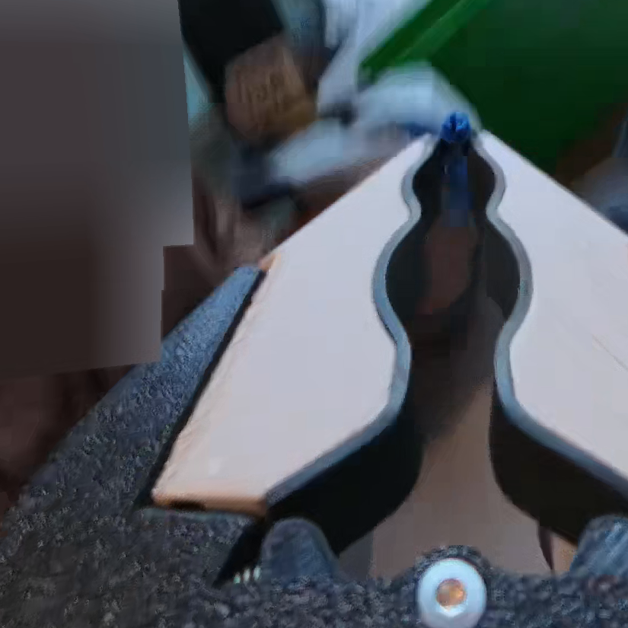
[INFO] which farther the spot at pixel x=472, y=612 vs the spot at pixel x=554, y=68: the spot at pixel x=554, y=68
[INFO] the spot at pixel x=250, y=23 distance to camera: 0.27 m
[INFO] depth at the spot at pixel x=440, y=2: 0.45 m
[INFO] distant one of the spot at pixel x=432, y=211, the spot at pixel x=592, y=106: the spot at pixel x=592, y=106
